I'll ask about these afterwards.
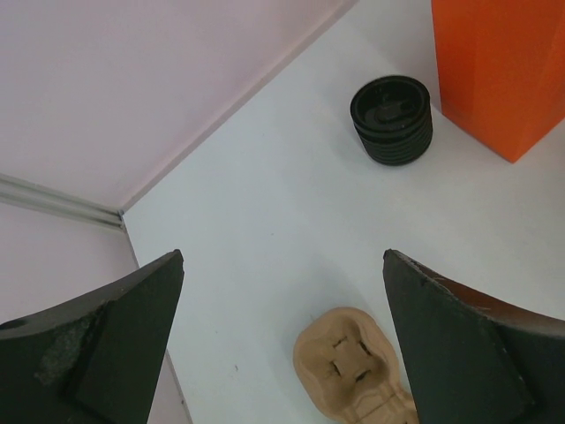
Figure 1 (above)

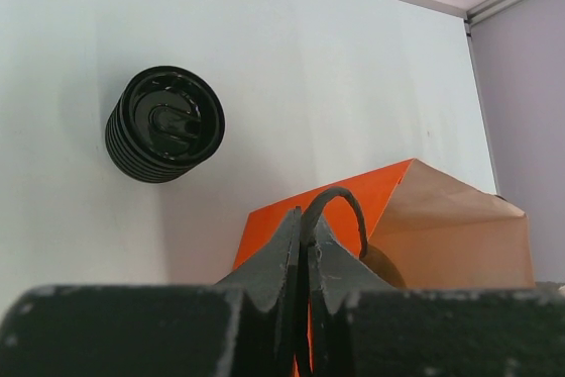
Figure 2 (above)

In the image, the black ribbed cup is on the left.
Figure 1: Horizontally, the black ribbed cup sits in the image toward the right.
